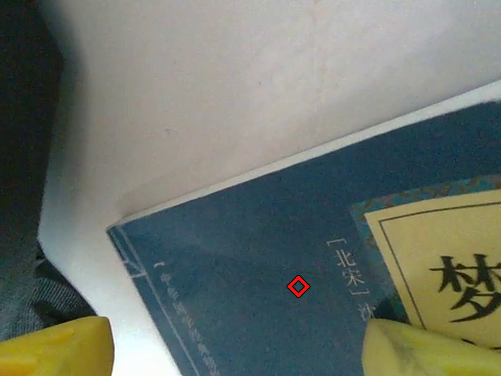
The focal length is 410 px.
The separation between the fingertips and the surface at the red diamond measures 2 centimetres.
